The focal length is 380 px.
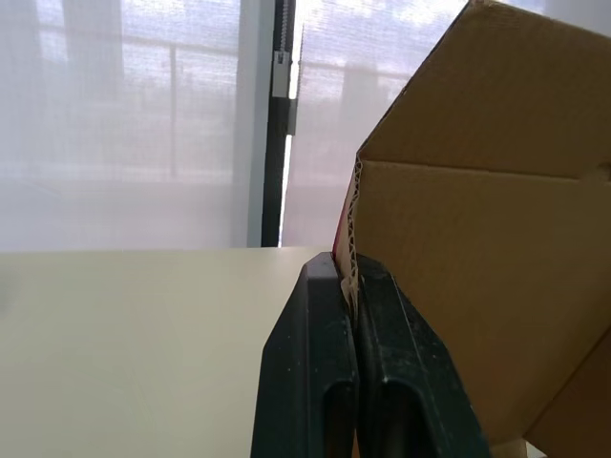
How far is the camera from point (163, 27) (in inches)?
24.88

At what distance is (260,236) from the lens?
82.6 centimetres

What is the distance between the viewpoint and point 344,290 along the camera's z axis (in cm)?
7.3

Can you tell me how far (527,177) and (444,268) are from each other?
39 mm

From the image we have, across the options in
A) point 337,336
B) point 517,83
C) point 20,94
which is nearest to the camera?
point 337,336

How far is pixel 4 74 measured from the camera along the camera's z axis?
0.592 m

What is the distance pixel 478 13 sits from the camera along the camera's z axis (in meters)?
0.071

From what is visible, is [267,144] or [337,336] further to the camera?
[267,144]

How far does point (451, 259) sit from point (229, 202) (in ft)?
2.269

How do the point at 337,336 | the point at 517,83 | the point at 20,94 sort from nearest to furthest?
1. the point at 337,336
2. the point at 517,83
3. the point at 20,94

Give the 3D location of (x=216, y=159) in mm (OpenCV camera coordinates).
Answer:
(-181, -137, 744)

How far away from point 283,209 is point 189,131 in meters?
0.258

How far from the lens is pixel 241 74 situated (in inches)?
27.59

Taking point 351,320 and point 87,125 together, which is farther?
point 87,125

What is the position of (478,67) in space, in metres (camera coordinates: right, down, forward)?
(0.037, -0.035, 0.080)

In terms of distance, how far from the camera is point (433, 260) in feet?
0.409

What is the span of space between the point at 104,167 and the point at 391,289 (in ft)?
2.430

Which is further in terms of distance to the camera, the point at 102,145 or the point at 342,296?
the point at 102,145

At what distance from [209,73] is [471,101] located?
2.241 ft

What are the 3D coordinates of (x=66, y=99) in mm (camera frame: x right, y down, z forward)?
(-410, -219, 629)

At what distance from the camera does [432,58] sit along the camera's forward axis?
76 millimetres

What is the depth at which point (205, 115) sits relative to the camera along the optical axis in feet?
2.322

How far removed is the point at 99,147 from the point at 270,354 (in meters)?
0.732
